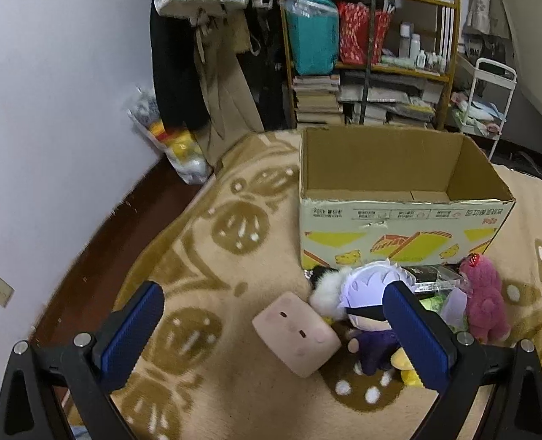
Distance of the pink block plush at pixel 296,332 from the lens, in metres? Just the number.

0.212

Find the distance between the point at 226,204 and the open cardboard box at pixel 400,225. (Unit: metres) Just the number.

0.271

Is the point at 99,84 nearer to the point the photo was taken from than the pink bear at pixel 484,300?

Nope

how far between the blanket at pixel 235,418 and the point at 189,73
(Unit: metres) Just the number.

0.970

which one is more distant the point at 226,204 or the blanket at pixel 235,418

point at 226,204

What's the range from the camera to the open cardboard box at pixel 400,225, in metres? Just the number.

0.227

